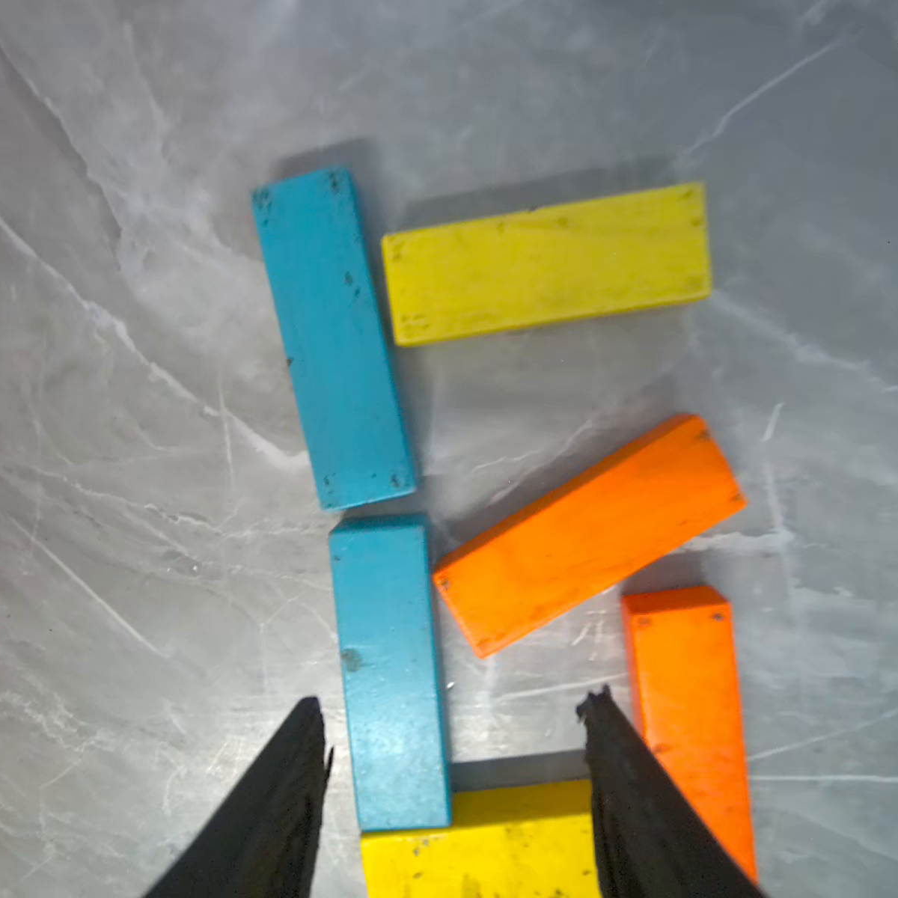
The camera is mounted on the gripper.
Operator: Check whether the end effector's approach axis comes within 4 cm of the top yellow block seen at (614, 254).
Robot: No
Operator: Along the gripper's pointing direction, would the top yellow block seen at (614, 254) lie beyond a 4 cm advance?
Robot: Yes
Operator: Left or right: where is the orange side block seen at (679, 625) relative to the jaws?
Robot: right
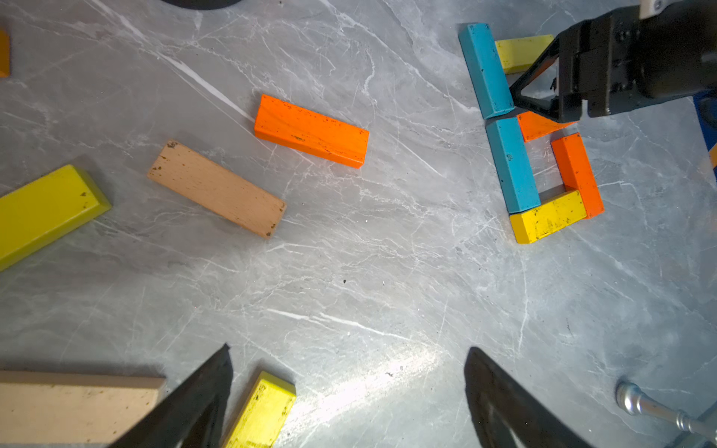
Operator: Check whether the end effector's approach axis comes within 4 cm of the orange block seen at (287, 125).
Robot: No
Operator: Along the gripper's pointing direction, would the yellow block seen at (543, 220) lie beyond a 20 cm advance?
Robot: No
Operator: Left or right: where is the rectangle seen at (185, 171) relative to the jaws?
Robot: left
